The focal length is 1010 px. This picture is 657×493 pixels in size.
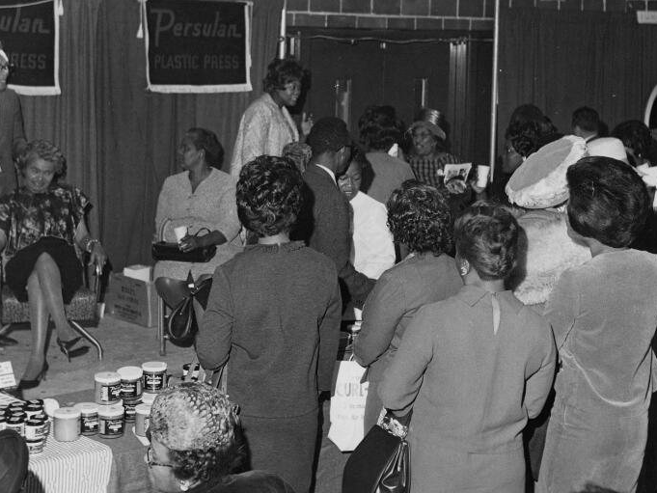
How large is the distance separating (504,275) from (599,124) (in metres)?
5.29

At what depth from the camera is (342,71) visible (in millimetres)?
8193

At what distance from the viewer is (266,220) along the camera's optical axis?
3.17 m

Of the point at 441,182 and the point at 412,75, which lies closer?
the point at 441,182

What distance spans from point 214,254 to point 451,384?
10.7ft

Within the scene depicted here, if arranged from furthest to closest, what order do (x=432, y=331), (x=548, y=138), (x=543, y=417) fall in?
(x=548, y=138), (x=543, y=417), (x=432, y=331)

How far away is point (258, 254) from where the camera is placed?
10.4 ft

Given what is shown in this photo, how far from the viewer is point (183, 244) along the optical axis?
5.80 meters

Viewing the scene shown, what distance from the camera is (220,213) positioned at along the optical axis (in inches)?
235

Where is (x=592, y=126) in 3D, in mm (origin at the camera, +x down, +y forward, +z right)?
(-804, 6785, 1777)

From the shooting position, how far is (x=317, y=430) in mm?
3487

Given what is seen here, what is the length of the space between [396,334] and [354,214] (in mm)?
1357

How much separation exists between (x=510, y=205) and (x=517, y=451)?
3.86 ft

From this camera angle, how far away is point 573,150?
3678 mm

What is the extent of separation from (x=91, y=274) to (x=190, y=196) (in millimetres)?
1257

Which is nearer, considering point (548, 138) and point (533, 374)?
point (533, 374)

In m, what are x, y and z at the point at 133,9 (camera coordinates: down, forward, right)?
(-1.64, 6.99, -1.35)

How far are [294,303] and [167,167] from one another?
434 cm

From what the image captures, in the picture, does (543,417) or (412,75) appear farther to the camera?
(412,75)

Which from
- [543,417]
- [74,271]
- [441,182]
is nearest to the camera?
[543,417]

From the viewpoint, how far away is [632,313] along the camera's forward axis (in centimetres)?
304

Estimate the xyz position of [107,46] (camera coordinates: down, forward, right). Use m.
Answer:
(-1.38, 6.97, -1.52)

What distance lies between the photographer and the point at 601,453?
3.11 m
